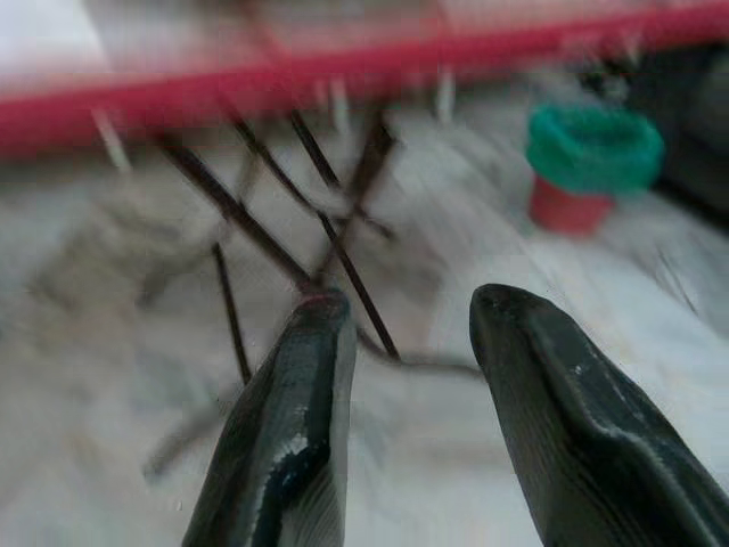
Operator: Quick one: depth of the surface at (425, 384) in cm? Reply in plain English.
Robot: The surface at (425, 384) is at a depth of 86.1cm.
Operator: For this image, determine the depth of the surface at (124, 525). Measure in cm. Reply in plain English.
Robot: The distance from the camera to the surface at (124, 525) is 75.0cm.
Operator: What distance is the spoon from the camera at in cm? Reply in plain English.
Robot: I don't see any spoon in this image.
Operator: Where in the image do you see a green-topped red container, and how far from the camera (in cm)?
Robot: (590, 166), 96.4cm
